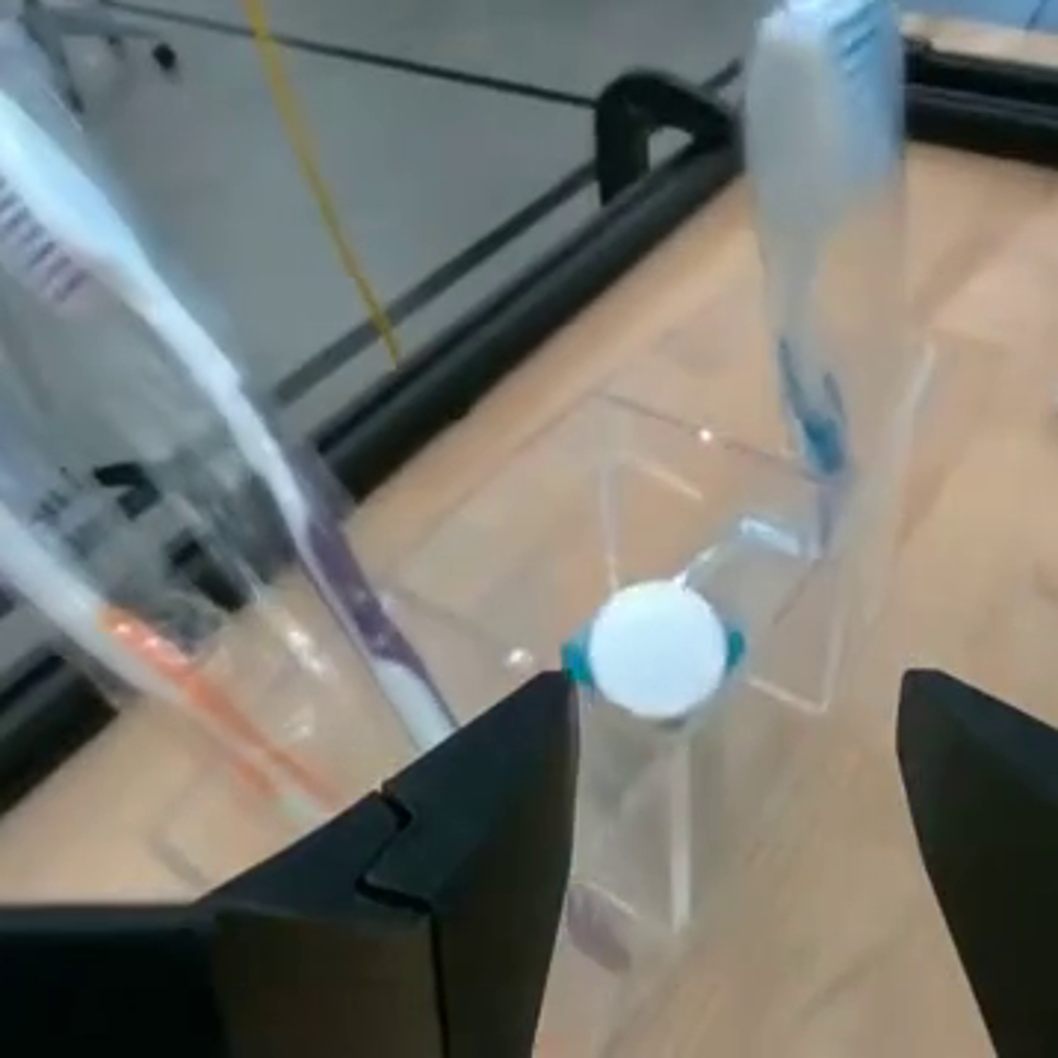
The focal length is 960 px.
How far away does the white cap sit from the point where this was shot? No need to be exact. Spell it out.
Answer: one hundred fifty-six millimetres
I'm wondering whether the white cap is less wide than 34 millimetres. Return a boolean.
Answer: true
